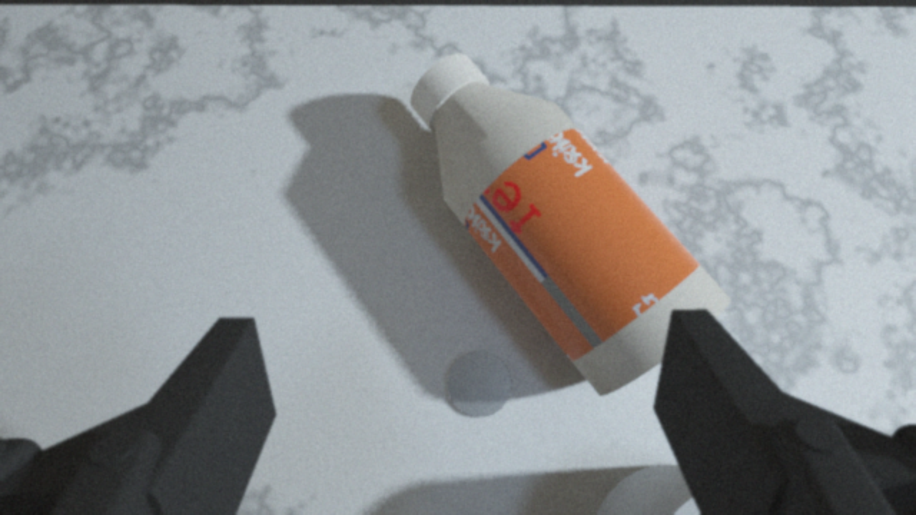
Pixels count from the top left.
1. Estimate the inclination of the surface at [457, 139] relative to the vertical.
About 40 degrees
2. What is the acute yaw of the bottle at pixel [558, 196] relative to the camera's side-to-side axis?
About 53 degrees
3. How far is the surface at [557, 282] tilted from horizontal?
About 47 degrees
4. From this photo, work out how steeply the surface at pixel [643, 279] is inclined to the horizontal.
About 2 degrees
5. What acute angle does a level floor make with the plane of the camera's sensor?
About 16 degrees
